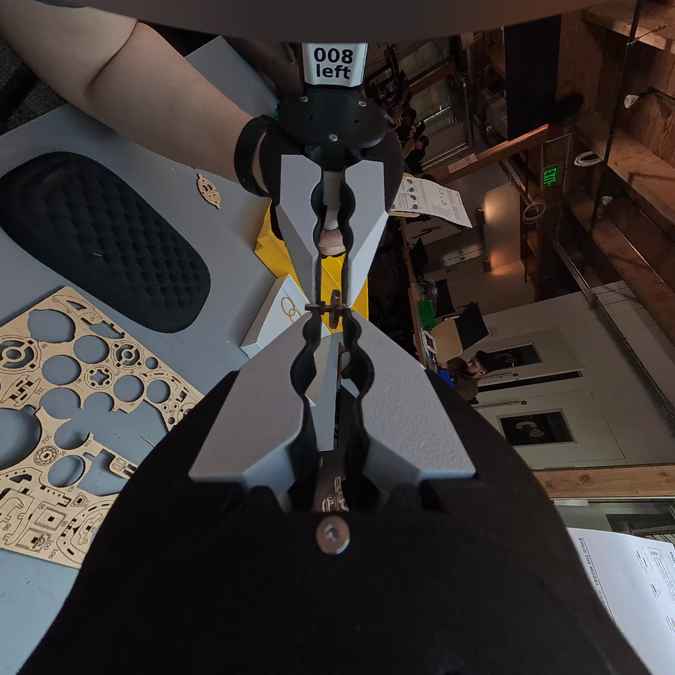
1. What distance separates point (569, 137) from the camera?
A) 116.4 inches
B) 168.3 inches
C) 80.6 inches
B)
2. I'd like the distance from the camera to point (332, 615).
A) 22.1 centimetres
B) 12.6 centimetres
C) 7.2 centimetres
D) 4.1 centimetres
D)
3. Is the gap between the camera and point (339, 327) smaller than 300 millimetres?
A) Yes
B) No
B)
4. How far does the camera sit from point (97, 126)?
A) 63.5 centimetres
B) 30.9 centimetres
B)
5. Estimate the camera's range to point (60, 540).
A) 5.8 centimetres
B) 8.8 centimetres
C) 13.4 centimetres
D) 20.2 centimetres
D)
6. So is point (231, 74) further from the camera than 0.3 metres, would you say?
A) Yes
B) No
A)
